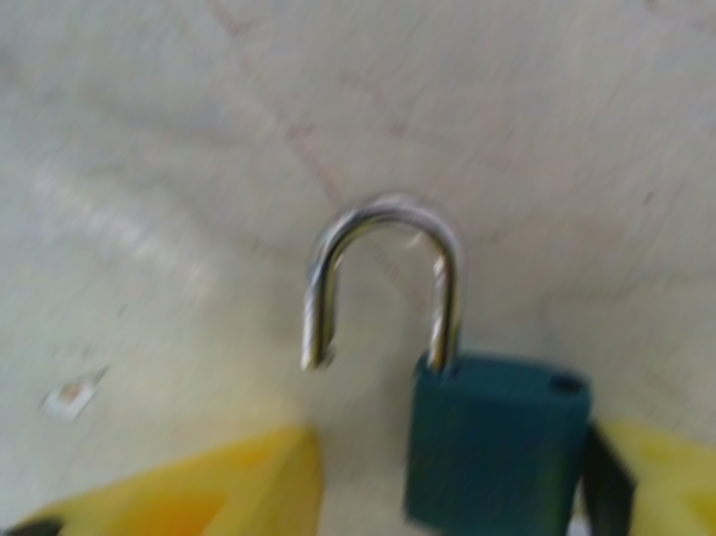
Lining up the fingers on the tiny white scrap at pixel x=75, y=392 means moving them 57 millimetres left and 11 millimetres up.
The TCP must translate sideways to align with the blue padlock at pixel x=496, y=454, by 6 millimetres right.
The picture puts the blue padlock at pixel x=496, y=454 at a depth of 80 millimetres.
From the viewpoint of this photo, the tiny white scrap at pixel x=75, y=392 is 89 millimetres away.
